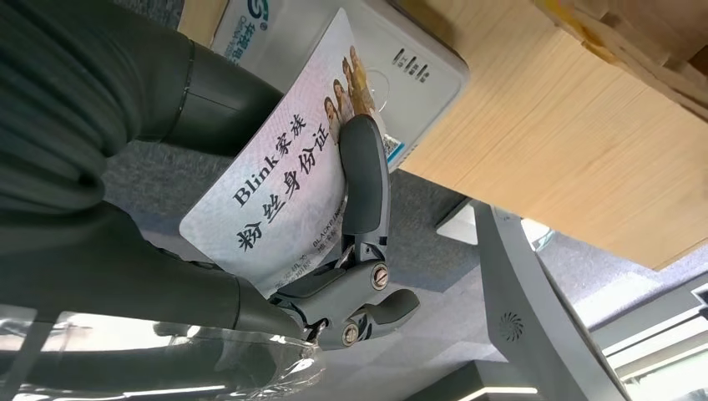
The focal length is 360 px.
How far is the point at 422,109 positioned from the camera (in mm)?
204

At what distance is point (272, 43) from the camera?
0.165 metres

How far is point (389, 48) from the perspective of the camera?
6.95 inches

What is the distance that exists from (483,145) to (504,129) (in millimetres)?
18

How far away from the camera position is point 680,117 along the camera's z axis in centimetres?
29.1

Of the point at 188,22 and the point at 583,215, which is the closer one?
the point at 188,22

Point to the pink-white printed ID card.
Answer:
(283, 166)

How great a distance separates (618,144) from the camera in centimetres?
30.0

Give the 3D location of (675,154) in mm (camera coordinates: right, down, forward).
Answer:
(294, -46, 324)

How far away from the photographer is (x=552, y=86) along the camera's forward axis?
0.247 meters

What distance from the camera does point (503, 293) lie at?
129.6 cm

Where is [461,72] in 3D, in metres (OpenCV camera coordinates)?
(0.059, -0.072, 0.194)

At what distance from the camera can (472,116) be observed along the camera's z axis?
0.253m

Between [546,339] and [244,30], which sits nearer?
[244,30]

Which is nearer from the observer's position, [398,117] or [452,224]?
[398,117]

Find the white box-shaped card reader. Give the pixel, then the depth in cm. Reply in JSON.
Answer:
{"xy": [417, 63], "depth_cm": 18.5}

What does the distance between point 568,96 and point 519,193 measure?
0.096 meters

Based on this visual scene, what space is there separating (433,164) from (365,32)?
0.134m

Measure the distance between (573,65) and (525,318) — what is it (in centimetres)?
115.4
